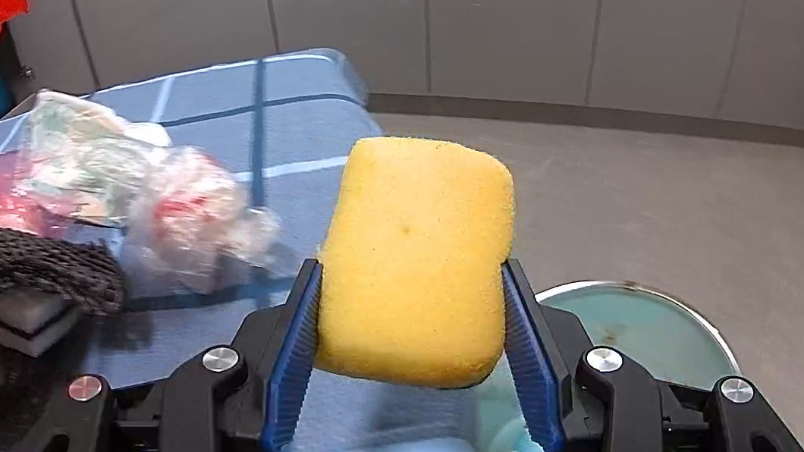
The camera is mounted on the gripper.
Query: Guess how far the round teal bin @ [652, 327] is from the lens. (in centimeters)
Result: Approx. 32.2 cm
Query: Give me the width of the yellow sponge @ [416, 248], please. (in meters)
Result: Approx. 0.045 m
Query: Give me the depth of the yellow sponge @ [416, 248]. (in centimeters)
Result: Approx. 11.6 cm
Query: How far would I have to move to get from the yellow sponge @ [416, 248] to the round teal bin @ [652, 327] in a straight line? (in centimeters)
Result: Approx. 30.6 cm
